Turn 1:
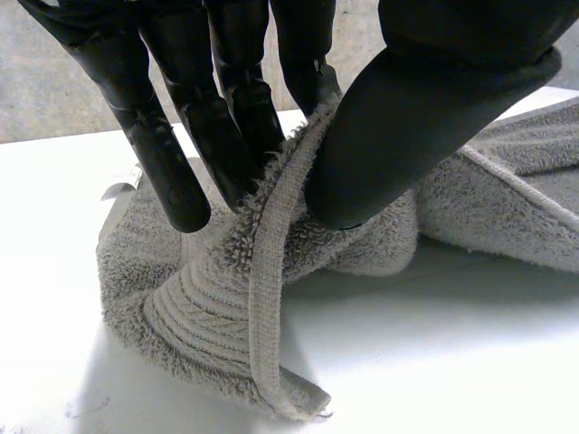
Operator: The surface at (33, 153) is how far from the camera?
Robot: 529 millimetres
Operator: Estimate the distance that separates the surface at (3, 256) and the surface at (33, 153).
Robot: 324 millimetres
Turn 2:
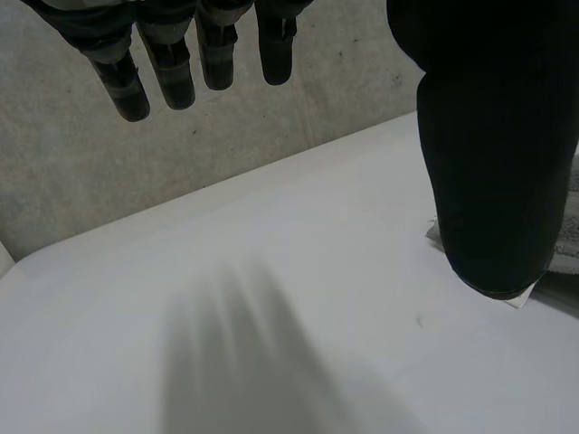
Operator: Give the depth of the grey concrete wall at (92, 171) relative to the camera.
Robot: 597 millimetres
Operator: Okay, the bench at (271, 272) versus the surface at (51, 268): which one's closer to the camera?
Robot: the bench at (271, 272)
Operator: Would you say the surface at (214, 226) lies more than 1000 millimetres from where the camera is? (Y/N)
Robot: N
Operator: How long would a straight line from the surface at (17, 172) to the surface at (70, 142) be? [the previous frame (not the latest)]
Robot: 134 millimetres
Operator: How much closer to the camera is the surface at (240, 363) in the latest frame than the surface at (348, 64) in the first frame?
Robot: 478 millimetres
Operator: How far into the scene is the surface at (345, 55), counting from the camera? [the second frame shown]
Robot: 675 millimetres
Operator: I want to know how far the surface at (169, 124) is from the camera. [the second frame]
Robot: 613 millimetres
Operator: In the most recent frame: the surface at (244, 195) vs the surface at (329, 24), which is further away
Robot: the surface at (329, 24)
